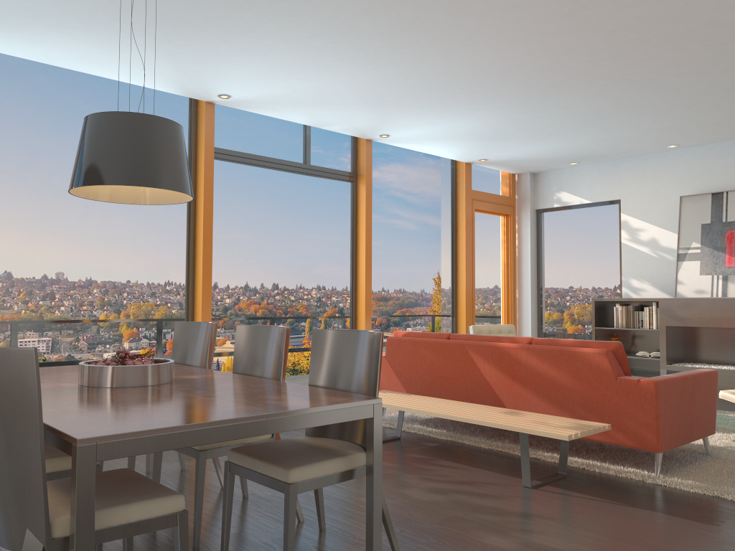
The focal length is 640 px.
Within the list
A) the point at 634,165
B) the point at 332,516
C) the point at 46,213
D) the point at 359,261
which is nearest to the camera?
the point at 332,516

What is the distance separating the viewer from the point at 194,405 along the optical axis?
2.35 m

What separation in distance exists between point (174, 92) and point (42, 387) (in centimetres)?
413

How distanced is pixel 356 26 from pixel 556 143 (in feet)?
13.9

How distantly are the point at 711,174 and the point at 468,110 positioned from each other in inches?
143

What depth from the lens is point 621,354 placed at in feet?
13.3

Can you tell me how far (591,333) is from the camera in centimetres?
938

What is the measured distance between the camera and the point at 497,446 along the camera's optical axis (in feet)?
15.6

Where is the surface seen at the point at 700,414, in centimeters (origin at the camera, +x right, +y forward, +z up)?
(224, 427, -97)

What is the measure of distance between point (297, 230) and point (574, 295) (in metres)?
4.55

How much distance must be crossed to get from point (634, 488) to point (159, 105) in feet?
17.7

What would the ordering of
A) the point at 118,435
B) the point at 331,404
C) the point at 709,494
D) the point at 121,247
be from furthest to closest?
1. the point at 121,247
2. the point at 709,494
3. the point at 331,404
4. the point at 118,435

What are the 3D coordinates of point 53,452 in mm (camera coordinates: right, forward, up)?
(-1280, 2593, -744)

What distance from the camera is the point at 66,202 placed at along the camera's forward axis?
5.77 m

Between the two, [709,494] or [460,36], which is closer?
[709,494]

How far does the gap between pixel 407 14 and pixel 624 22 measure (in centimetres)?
160

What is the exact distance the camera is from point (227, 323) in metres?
6.83

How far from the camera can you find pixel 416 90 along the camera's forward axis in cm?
617

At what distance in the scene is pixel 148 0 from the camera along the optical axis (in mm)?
4341

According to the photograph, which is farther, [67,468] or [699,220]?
[699,220]

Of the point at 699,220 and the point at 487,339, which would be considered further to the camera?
the point at 699,220

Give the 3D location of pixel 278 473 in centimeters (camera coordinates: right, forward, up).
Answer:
(-34, 240, -77)

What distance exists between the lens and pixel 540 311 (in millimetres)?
9993
